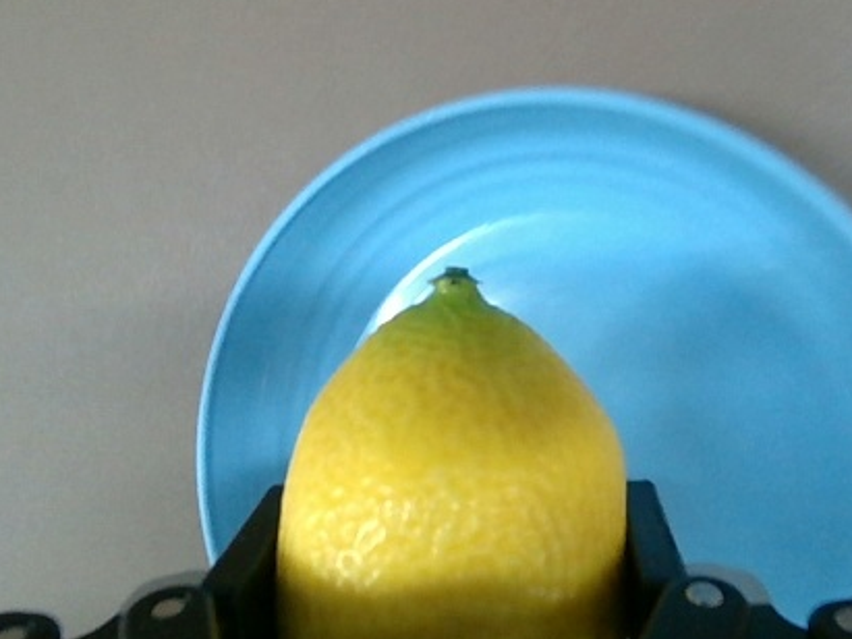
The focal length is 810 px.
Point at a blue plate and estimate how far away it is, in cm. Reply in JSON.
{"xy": [774, 372], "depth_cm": 18.2}
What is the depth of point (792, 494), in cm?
18.0
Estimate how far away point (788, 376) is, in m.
0.18
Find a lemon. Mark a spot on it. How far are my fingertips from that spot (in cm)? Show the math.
Where the fingertips would meet: at (462, 513), depth ~ 16.4 cm
Lemon: at (452, 548), depth ~ 11.0 cm
Forward = object depth - fingertip depth = 11.0 - 16.4 = -5.4 cm
Right of the fingertips ~ 0.2 cm
Down from the fingertips ~ -1.5 cm
Distance = sqrt(forward**2 + right**2 + down**2) = sqrt((-5.4)**2 + 0.2**2 + (-1.5)**2) = 5.6 cm
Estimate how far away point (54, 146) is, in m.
0.27
